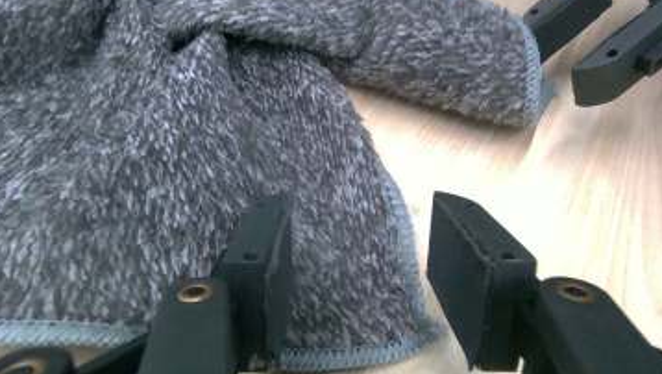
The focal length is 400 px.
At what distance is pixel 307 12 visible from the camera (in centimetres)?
15.0

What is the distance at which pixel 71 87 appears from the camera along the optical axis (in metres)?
0.140

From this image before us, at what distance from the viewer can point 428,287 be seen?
118 mm

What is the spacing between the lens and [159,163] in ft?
0.364

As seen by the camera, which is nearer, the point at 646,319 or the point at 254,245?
the point at 254,245

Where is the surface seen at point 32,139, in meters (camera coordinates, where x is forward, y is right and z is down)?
(0.127, -0.097, -0.015)

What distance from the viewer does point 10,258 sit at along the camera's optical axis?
100 millimetres

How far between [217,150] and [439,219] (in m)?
0.067

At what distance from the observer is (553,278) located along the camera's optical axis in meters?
0.070

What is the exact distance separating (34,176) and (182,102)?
0.167 feet

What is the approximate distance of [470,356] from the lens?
0.077 metres

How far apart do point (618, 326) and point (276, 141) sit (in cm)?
10.7

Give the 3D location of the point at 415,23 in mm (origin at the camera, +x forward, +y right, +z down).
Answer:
(149, 31, -60)

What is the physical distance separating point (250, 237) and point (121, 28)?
0.110 metres

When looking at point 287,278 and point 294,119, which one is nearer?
point 287,278

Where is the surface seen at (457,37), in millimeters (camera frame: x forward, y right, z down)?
(148, 46, -54)

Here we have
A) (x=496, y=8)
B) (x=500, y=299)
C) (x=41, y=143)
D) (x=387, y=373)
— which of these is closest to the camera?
(x=500, y=299)

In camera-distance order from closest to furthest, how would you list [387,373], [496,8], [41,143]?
[387,373], [41,143], [496,8]

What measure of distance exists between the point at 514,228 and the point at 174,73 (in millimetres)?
122

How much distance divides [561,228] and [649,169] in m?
0.055

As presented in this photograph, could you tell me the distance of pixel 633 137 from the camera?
0.167 metres

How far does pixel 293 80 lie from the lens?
0.151m

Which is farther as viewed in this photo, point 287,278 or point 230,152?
point 230,152
